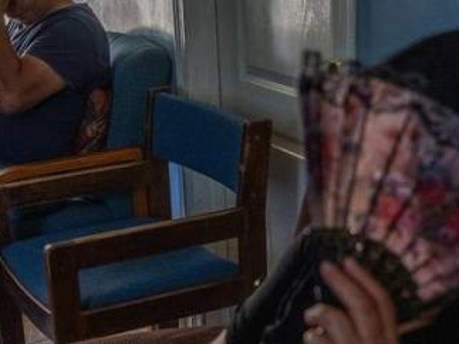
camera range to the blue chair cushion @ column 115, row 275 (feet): 9
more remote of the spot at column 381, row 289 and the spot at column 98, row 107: spot at column 98, row 107
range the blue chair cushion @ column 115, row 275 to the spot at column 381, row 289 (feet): 5
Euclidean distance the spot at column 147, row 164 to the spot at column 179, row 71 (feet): 1
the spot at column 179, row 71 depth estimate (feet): 11
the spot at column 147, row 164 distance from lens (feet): 10
